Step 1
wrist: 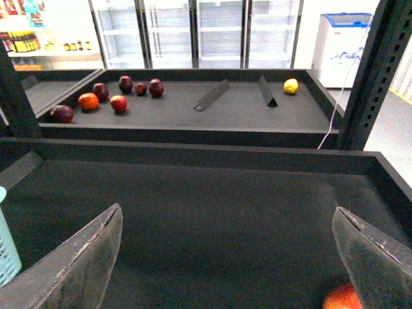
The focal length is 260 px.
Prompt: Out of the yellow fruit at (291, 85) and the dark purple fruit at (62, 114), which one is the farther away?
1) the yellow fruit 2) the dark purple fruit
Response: 1)

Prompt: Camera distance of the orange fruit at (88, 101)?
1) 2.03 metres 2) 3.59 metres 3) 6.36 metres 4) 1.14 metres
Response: 4)

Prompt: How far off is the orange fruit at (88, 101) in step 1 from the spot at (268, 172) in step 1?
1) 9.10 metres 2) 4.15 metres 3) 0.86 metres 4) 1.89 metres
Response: 3)

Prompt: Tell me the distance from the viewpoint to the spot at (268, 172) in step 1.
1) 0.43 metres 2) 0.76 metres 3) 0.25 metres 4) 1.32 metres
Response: 2)

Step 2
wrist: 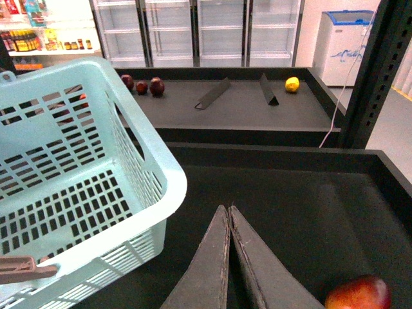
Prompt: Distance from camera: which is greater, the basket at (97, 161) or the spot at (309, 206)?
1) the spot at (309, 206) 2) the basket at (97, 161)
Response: 1)

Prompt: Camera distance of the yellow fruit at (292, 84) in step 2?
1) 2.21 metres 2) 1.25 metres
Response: 2)

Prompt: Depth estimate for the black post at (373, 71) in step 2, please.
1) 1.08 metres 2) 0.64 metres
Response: 2)

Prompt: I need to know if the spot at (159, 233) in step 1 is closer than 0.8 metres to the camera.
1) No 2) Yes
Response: 2)

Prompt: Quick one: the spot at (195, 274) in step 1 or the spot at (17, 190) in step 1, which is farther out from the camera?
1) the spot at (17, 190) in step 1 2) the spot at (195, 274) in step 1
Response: 1)

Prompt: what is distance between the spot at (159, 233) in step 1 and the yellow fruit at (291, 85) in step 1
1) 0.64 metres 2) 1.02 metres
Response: 2)

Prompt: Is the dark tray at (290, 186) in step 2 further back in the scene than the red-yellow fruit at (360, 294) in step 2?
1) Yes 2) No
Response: 1)

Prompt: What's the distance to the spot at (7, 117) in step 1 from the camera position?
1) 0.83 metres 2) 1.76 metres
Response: 1)

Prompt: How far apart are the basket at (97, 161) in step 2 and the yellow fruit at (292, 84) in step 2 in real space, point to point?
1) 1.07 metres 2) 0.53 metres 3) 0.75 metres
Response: 1)

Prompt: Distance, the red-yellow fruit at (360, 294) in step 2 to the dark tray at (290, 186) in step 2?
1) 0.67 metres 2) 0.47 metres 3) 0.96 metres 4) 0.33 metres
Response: 4)

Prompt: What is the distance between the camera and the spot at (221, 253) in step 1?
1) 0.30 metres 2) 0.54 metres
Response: 2)

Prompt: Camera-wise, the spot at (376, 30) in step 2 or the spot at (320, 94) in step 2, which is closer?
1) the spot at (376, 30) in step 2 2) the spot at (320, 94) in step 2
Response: 1)

